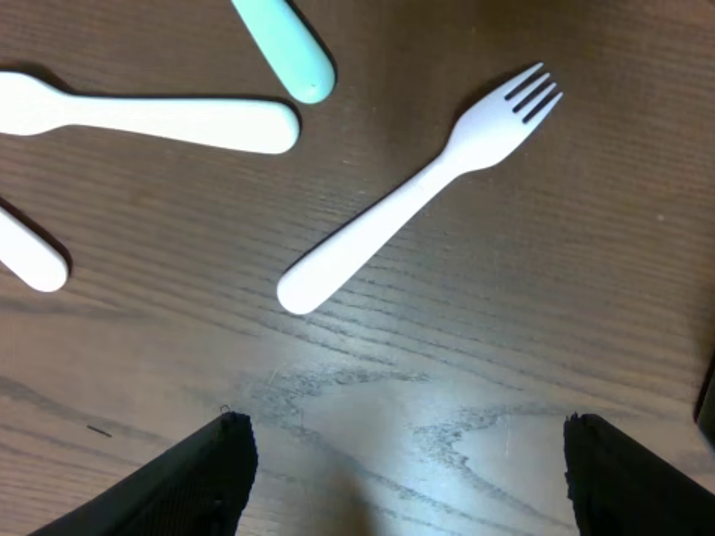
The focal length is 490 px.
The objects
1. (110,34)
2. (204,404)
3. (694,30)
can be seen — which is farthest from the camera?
(204,404)

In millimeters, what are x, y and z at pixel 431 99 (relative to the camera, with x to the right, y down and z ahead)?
(33, -75, 211)

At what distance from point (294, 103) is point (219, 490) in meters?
0.173

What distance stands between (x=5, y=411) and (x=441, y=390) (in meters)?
0.233

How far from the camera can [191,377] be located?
25.8 centimetres

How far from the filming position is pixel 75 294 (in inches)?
10.02

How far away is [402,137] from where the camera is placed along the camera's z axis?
0.217 m

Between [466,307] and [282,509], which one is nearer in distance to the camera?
[466,307]

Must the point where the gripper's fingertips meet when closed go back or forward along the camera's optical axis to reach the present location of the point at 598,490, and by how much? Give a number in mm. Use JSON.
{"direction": "back", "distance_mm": 17}

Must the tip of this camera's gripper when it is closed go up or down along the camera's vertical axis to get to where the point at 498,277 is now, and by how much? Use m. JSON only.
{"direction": "up", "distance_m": 0.029}

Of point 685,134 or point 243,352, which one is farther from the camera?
point 243,352

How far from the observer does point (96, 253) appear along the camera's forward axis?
0.248m

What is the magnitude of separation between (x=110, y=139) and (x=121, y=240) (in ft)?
0.156

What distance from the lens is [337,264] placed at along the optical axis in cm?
23.2

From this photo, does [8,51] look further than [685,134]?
Yes

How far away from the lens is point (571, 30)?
0.197m

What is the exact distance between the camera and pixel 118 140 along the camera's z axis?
0.766ft

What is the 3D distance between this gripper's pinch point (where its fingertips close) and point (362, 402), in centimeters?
15.9

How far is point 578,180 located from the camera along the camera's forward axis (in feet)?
0.692

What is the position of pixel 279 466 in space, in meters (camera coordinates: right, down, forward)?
(-0.041, 0.107, 0.264)

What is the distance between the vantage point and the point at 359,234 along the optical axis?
22.7 centimetres

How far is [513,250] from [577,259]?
31 mm

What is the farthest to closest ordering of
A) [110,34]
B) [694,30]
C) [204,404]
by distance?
[204,404]
[110,34]
[694,30]

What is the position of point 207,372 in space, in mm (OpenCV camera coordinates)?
(-76, 54, 256)

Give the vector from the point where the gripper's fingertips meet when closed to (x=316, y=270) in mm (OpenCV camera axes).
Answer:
(-27, -33, 139)

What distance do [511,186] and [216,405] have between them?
18.5cm
